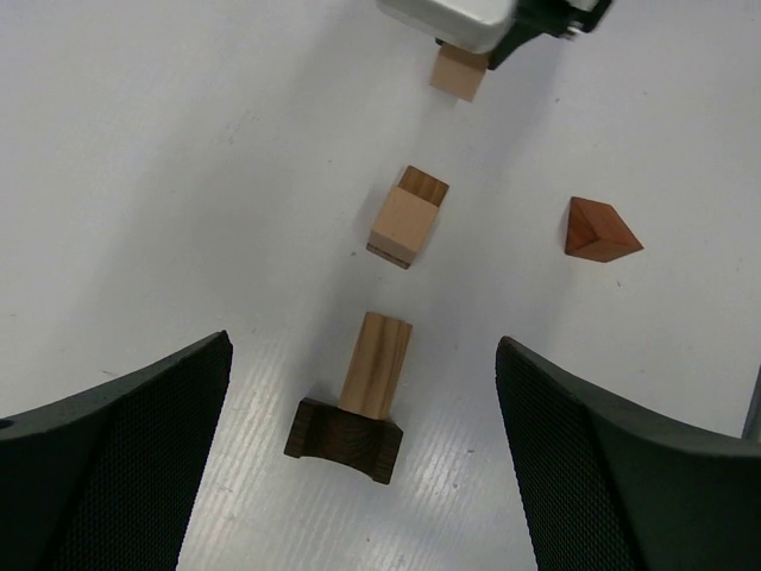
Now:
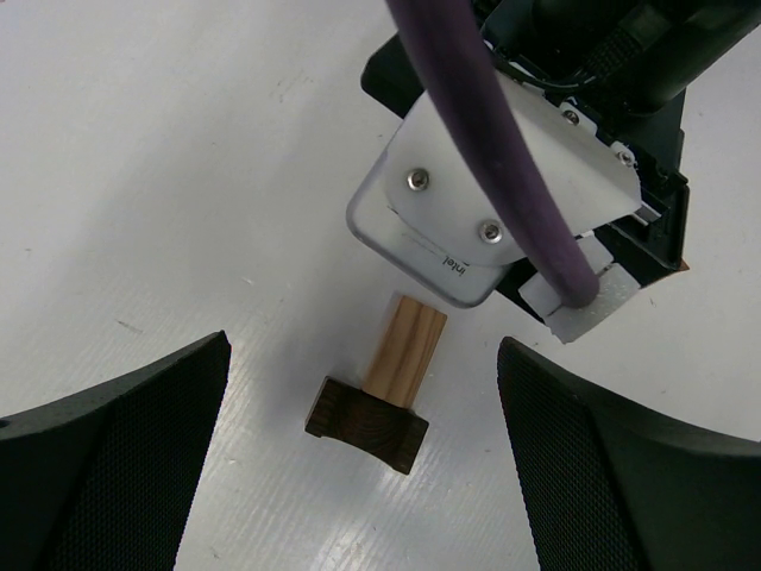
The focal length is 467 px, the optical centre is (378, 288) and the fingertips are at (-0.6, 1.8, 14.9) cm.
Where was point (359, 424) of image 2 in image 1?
[339, 440]
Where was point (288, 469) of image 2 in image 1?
[277, 493]
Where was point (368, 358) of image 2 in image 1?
[343, 376]
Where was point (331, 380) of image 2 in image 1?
[304, 402]
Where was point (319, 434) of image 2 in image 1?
[297, 455]
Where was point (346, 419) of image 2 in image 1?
[325, 437]
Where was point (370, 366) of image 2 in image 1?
[344, 384]
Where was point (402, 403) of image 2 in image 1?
[377, 415]
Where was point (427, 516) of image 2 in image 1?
[419, 522]
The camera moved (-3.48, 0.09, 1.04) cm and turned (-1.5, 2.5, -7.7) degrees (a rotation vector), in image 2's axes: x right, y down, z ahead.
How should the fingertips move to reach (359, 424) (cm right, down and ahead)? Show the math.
In image 1: (339, 440)
Lens distortion: small
Corrected for the turn = (339, 440) rotated by (1.5, -2.5, 7.7) degrees = (300, 420)
Parallax in x = 300 − 359 = -59 px
Pixels from centre = 300 − 378 = -78 px
Depth = (focal length × move right − pixels from centre × move ahead) ÷ parallax = (467 × (-3.48) − (-78) × 1.04) ÷ (-59) = (-1625.16 − (-81.12)) ÷ (-59) = -1544.04 ÷ (-59) = 26.2 cm
Right of the camera = (x − centre x) × depth ÷ focal length = (359 − 378) × 26.2 ÷ 467 = -1.1 cm
Down from the camera = (y − centre y) × depth ÷ focal length = (424 − 288) × 26.2 ÷ 467 = 7.6 cm
From the fingertips = (right, down, depth) − fingertips = (-1.1, 7.6, 26.2) − (-0.6, 1.8, 14.9) = (-0.5, 5.8, 11.3) cm
Would the fingertips close on that exact spot? no
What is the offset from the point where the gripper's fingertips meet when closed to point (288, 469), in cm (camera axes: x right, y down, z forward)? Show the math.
In image 1: (277, 493)
Lens distortion: small
Corrected for the turn = (277, 493) rotated by (1.5, -2.5, 7.7) degrees = (231, 464)
Parallax in x = 231 − 288 = -57 px
Pixels from centre = 231 − 378 = -147 px
Depth = (focal length × move right − pixels from centre × move ahead) ÷ parallax = (467 × (-3.48) − (-147) × 1.04) ÷ (-57) = (-1625.16 − (-152.88)) ÷ (-57) = -1472.28 ÷ (-57) = 25.8 cm
Right of the camera = (x − centre x) × depth ÷ focal length = (288 − 378) × 25.8 ÷ 467 = -5.0 cm
Down from the camera = (y − centre y) × depth ÷ focal length = (469 − 288) × 25.8 ÷ 467 = 10.0 cm
From the fingertips = (right, down, depth) − fingertips = (-5.0, 10.0, 25.8) − (-0.6, 1.8, 14.9) = (-4.4, 8.2, 10.9) cm
Would the fingertips close on that exact spot? no
